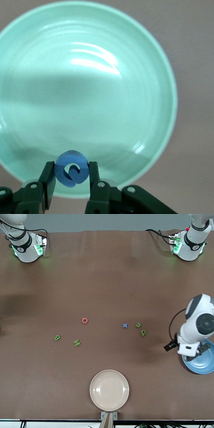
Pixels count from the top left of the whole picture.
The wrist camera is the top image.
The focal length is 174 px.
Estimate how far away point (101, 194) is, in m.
0.11
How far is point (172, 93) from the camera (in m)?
0.17
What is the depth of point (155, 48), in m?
0.16
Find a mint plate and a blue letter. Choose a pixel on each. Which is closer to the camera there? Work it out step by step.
Mint plate: pixel (28, 98), depth ~ 19.3 cm
Blue letter: pixel (70, 168), depth ~ 14.6 cm
Depths: 14.6 < 19.3
Closer: blue letter
